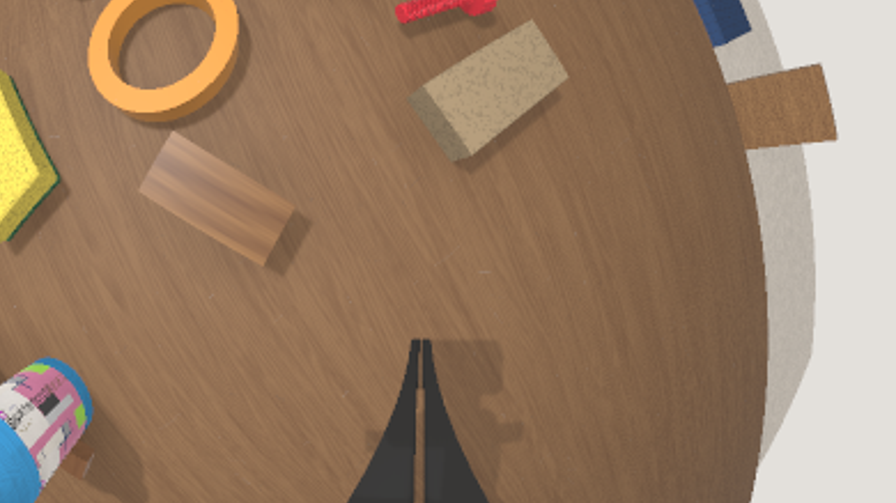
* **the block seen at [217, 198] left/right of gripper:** left
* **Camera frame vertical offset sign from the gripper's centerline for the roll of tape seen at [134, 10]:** up
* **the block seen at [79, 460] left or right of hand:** left
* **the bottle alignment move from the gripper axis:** left 21.0 cm; down 5.3 cm
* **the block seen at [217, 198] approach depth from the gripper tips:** 5.4 cm
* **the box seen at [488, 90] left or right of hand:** right
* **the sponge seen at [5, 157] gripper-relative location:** left 25.5 cm; up 9.5 cm; forward 0.1 cm
